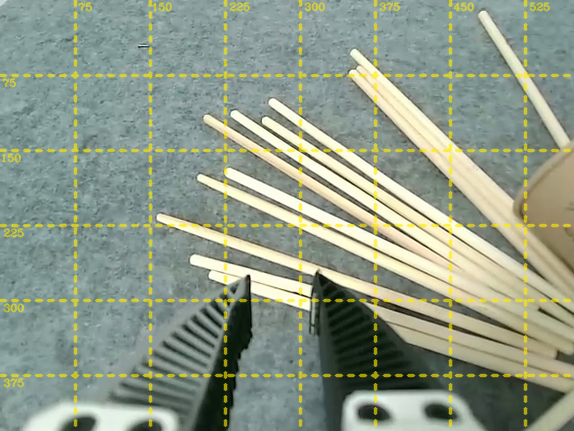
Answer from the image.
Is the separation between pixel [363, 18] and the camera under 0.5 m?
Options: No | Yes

Yes

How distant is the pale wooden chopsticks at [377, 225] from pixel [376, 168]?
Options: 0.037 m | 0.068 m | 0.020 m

0.037 m

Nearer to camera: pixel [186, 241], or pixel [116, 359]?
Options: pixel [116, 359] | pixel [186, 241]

pixel [116, 359]

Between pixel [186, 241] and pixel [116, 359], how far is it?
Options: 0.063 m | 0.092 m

0.063 m

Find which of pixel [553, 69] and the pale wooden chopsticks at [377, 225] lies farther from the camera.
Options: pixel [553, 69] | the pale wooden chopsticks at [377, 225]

pixel [553, 69]

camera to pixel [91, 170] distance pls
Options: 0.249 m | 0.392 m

0.249 m

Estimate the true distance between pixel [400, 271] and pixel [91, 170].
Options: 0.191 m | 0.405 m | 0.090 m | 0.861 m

0.191 m

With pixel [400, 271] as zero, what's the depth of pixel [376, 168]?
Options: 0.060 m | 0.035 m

0.035 m

